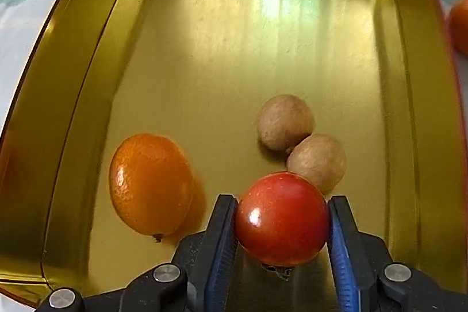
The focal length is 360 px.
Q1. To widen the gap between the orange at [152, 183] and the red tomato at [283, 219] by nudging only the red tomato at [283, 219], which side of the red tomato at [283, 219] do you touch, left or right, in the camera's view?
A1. left

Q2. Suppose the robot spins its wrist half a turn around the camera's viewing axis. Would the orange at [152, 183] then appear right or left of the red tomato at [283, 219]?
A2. right

